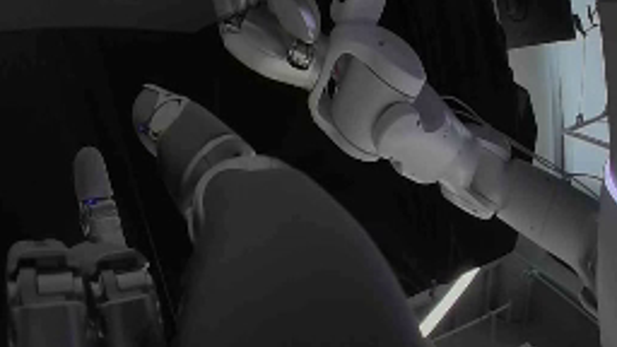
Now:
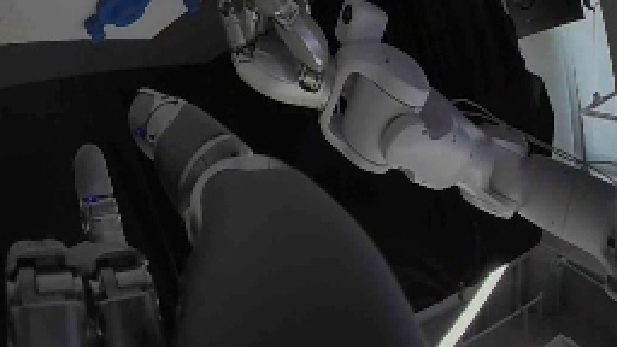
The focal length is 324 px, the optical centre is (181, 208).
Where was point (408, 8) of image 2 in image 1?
[401, 3]
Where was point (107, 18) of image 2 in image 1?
out of view
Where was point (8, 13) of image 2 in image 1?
out of view
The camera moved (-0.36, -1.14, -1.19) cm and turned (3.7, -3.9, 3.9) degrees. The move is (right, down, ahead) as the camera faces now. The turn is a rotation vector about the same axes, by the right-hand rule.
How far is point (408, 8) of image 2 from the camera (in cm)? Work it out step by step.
In image 1: (401, 3)
Lens distortion: too large to triangulate
Depth ≈ 107.7 cm
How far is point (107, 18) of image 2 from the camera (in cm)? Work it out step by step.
In image 1: out of view, so can't triangulate
Depth ≈ 31.1 cm
